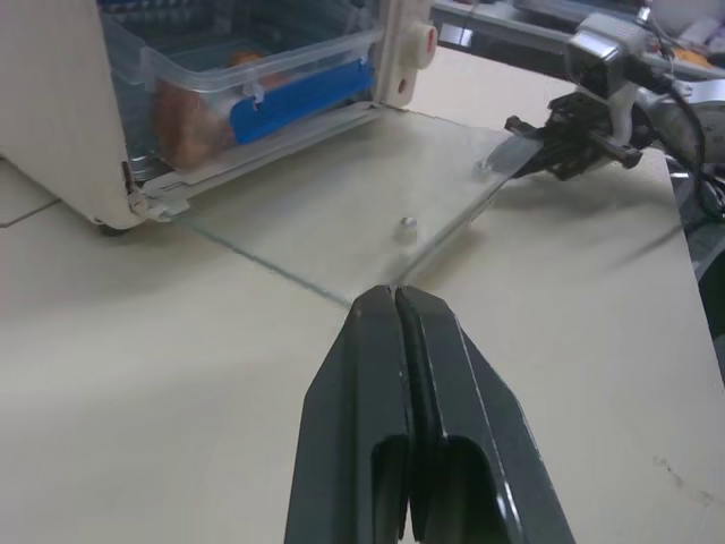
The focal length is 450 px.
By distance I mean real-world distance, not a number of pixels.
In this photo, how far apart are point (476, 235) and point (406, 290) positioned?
209 mm

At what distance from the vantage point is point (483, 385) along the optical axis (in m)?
0.066

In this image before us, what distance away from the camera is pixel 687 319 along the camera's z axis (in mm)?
257

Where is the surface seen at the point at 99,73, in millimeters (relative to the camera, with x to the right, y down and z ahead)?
(-116, -89, 195)

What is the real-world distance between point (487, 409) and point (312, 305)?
167 mm

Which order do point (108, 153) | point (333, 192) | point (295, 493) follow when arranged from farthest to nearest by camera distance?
1. point (333, 192)
2. point (108, 153)
3. point (295, 493)

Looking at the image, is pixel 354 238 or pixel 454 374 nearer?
pixel 454 374

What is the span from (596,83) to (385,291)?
317 mm

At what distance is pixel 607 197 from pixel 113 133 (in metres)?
0.334

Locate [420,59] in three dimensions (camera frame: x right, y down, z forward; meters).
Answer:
(0.048, -0.178, 0.370)

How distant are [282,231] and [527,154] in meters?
0.210

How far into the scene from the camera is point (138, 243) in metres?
0.238

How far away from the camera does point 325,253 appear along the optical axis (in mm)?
254

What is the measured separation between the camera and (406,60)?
37.2cm

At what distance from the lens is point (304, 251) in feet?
0.833

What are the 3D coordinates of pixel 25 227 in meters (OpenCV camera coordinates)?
(-0.180, -0.025, 0.236)

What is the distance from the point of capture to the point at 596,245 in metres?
0.301

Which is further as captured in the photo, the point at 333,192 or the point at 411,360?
the point at 333,192

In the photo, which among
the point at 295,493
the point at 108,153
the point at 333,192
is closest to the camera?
the point at 295,493

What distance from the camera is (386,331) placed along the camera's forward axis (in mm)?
74

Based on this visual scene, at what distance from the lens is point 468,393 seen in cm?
6.4

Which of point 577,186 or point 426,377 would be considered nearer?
point 426,377
